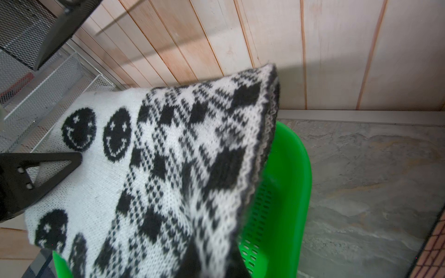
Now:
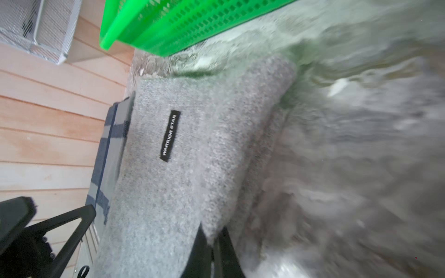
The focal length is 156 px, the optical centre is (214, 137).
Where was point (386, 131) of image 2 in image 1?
out of view
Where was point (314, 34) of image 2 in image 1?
out of view
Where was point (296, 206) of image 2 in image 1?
out of view
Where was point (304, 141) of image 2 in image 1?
out of view
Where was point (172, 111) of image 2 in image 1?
out of view
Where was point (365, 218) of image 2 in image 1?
out of view
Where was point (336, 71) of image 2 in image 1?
out of view
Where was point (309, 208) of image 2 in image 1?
out of view
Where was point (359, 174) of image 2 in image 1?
out of view
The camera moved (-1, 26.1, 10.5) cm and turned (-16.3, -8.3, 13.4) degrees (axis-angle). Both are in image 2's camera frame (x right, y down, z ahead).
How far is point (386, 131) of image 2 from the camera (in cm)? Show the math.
Match in image 1: out of view, so can't triangulate
Depth ~ 8.8 cm
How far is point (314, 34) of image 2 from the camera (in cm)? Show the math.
Match in image 1: out of view, so can't triangulate
Depth ~ 12.3 cm
